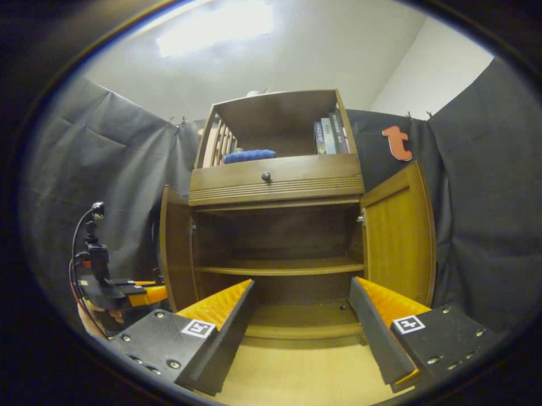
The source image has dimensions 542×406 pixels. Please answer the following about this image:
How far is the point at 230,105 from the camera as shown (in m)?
0.742

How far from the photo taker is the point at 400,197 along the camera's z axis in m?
0.248

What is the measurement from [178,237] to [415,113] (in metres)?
1.851

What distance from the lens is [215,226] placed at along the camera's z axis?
71.0 cm

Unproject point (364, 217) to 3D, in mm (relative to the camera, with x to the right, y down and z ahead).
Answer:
(245, 43, 428)

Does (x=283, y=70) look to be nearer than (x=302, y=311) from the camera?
No

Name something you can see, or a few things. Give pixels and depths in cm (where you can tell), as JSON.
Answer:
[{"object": "wooden shoe cabinet", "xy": [277, 180], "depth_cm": 51.4}, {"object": "light wood floor", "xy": [300, 372]}]

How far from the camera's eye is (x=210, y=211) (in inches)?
22.23

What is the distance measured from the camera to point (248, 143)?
99.8 cm

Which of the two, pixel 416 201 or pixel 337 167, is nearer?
pixel 416 201

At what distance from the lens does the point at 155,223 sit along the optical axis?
80.0 centimetres

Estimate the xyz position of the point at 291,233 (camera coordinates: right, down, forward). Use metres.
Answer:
(0.091, 0.158, 0.819)

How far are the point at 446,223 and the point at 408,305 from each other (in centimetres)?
107.1

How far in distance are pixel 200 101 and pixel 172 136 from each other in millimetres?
1188

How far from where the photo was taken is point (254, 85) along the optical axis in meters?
1.602

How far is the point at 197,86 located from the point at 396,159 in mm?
2085

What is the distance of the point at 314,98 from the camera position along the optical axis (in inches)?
26.69
